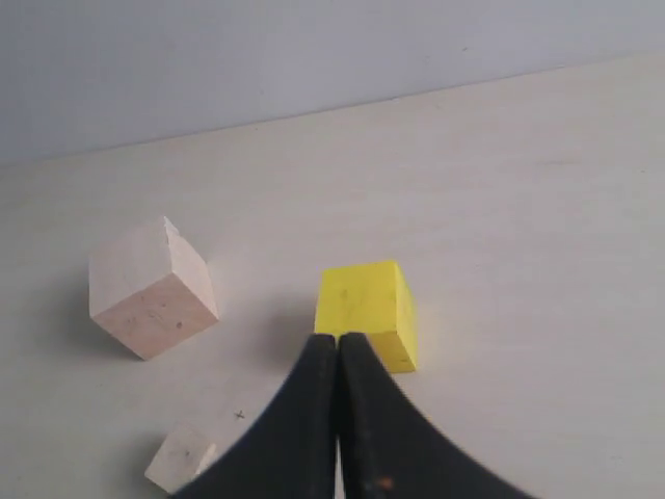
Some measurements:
### What distance along the pointing axis separates the jaws from the small cube seen at <151, 286>? Use m. Digits only.
0.282

### What distance along the pointing axis separates the jaws from the yellow cube seen at <364, 298>? Use m. Digits only.
0.227

### What's the lateral misalignment of the small cube seen at <151, 286> relative to the jaws? Use m. Digits only. Count right as positive.
-0.146

### Do I correct left or right to get aligned with the yellow cube seen at <364, 298>?
right

